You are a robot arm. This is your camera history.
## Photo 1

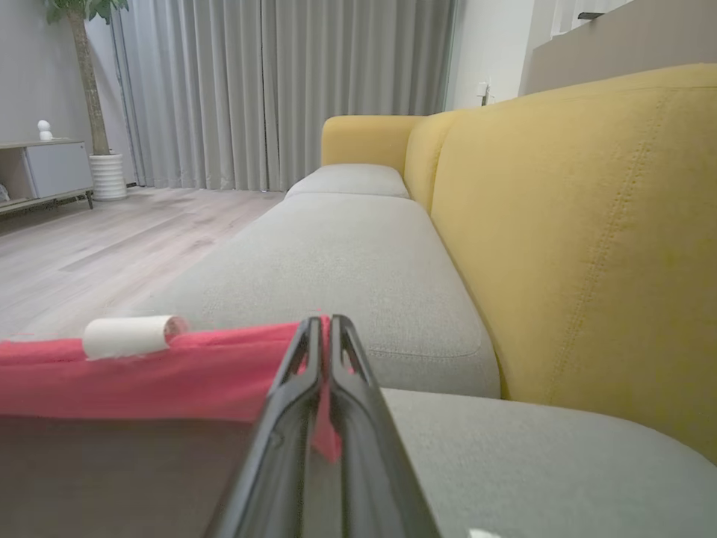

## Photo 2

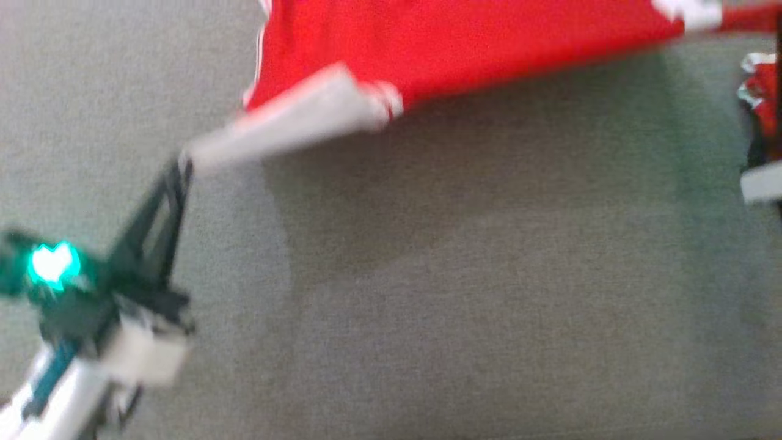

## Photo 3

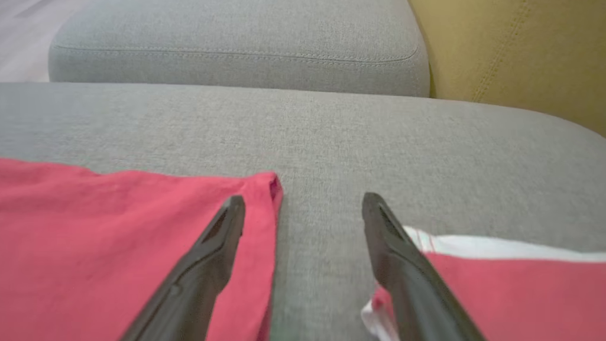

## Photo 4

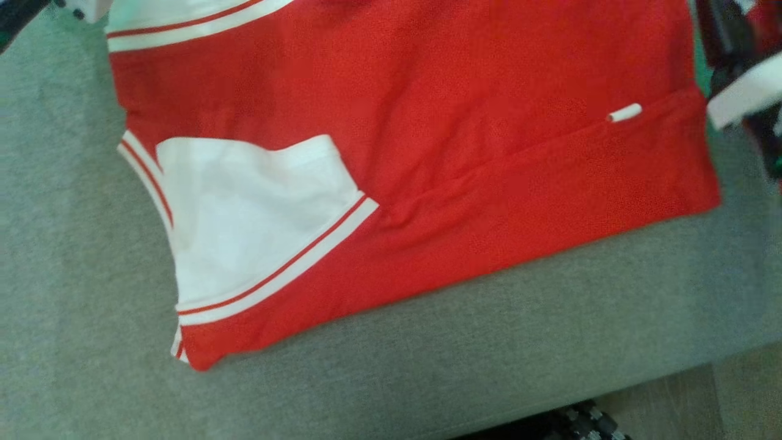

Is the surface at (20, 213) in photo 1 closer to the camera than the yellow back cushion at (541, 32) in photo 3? no
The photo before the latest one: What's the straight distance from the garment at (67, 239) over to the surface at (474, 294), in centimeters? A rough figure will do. approximately 16cm
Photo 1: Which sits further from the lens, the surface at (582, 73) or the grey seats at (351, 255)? the surface at (582, 73)
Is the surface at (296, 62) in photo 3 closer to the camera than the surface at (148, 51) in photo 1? yes
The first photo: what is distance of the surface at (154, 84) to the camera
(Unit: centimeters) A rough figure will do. approximately 328cm
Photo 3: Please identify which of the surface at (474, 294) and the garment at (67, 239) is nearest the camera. the surface at (474, 294)
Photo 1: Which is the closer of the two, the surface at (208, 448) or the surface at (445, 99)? the surface at (208, 448)
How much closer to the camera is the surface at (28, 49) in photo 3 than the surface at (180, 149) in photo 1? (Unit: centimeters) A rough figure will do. 241cm
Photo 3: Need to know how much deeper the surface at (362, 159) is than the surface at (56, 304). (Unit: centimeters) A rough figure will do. approximately 8cm
